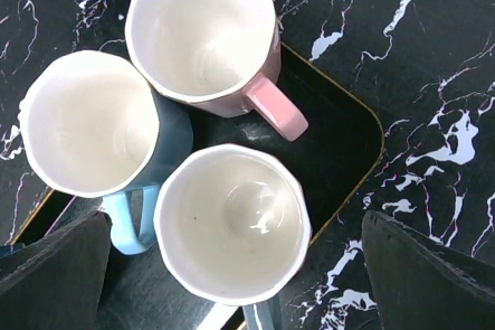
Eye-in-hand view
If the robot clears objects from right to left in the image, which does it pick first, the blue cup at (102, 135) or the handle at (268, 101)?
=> the handle
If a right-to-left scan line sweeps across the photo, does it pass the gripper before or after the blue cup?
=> before
